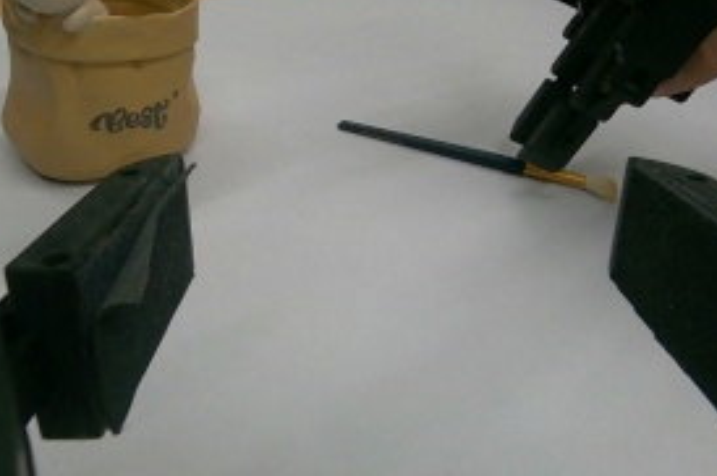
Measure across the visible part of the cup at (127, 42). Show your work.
True size ≈ 7.6 cm
Edges: (9, 59), (198, 33)
Apparent size = √((198 − 9)² + (59 − 33)²) = 191 px
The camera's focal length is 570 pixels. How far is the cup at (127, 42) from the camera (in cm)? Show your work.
Depth = focal length × true size / apparent size = 570 × 7.6 / 191 = 22.7 cm
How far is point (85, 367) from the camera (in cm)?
6.6
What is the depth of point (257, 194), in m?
0.269
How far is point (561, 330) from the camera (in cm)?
23.4
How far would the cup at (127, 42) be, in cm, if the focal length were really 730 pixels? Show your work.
Depth = focal length × true size / apparent size = 730 × 7.6 / 191 = 29.0 cm
